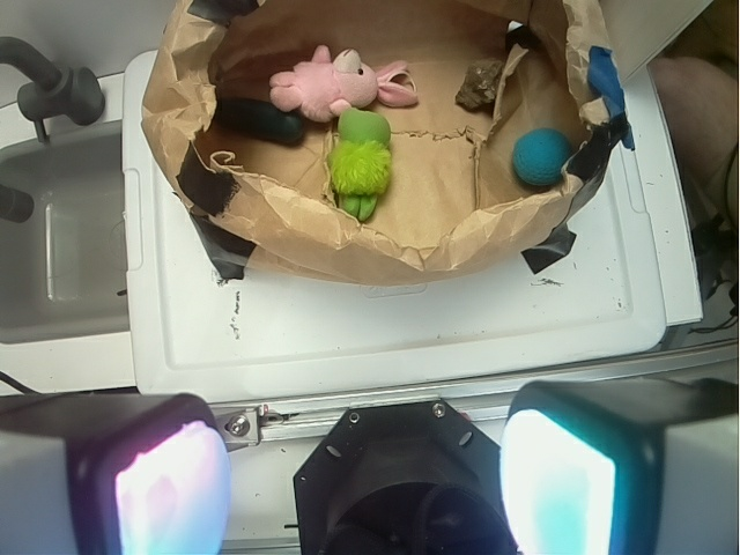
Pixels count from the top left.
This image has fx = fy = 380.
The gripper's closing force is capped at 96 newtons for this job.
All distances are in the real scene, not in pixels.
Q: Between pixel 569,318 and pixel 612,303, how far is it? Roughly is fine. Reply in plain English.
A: Somewhere around 4 cm.
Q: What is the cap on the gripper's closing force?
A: 96 newtons
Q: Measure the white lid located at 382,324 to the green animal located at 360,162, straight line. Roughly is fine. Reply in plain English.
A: It comes to 12 cm.
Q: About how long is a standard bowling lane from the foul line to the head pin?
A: A standard bowling lane is about 18 metres (60 feet) from the foul line to the head pin.
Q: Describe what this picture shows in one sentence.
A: An open brown paper bag holding a pink plush bunny, a fuzzy green toy, a blue ball and a few other items sits on a white plastic lid next to a grey sink.
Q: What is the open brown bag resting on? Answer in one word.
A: Lid
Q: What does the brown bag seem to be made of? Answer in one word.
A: Paper
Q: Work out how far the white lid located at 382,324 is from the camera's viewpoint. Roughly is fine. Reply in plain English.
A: 29 cm from the camera.
